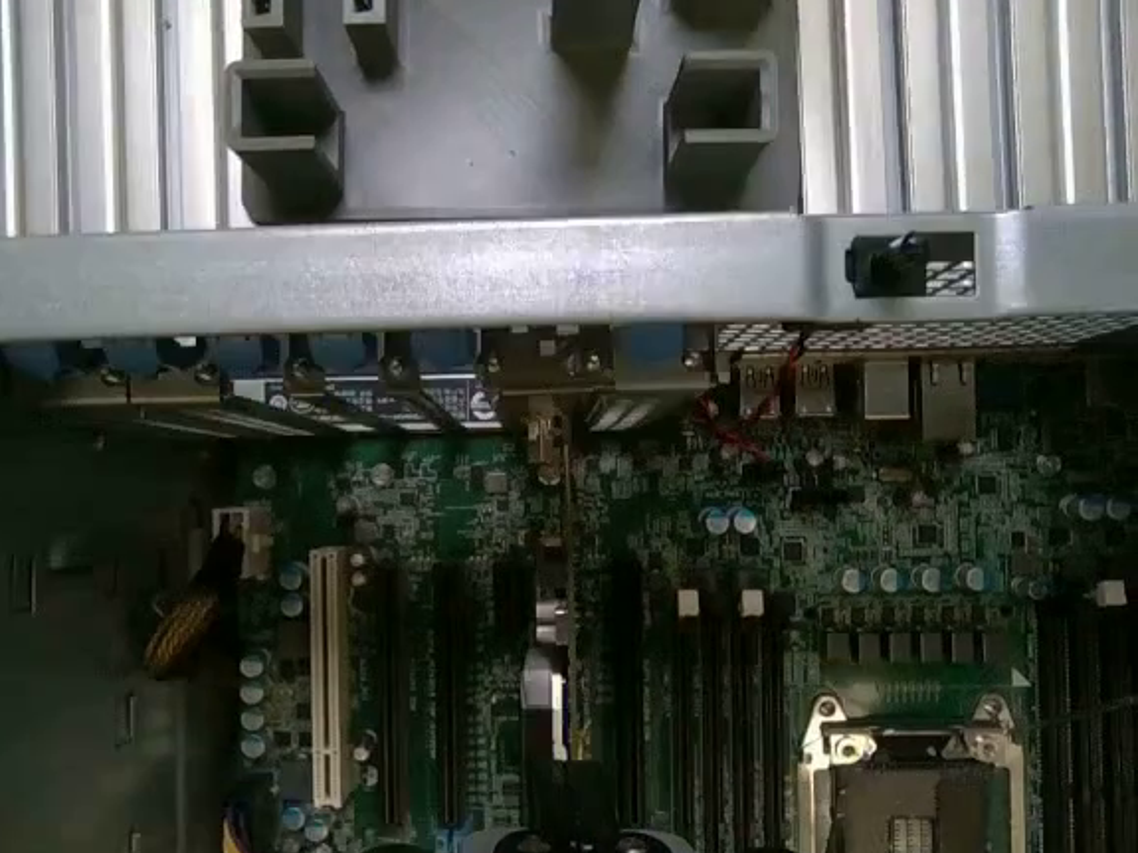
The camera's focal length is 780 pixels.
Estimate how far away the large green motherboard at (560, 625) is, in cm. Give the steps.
Actual size ~ 27.7 cm
Endpoints: (244, 601), (1043, 664)
Size in the image = sqrt((1043 - 244)**2 + (664 - 601)**2) = 801 px
Depth = focal length * actual size / size in the image = 780 * 27.7 / 801 = 27.0 cm
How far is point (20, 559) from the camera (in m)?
0.172
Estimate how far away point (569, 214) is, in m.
0.290
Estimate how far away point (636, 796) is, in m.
0.266
